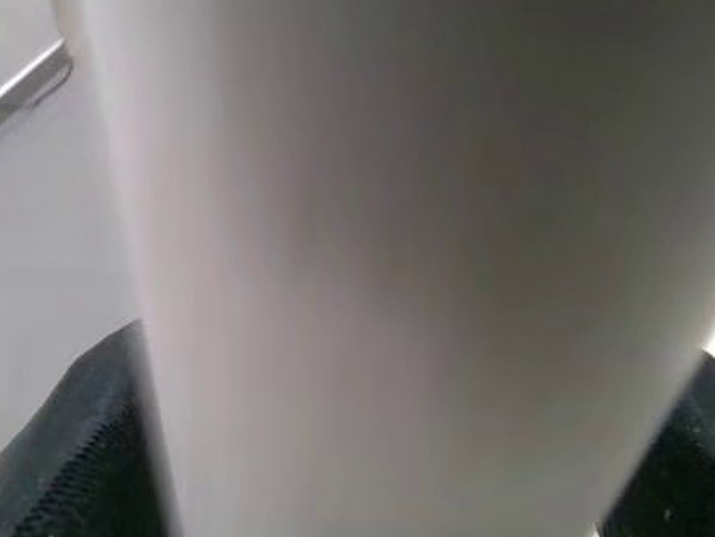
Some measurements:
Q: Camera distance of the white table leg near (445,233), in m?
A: 0.057 meters
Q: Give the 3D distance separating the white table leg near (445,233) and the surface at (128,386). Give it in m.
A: 0.037 meters
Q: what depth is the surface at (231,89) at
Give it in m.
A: 0.066 meters
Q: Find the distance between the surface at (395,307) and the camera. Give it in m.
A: 0.060 meters
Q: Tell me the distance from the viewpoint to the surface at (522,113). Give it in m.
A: 0.054 meters
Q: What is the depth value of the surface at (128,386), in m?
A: 0.068 meters
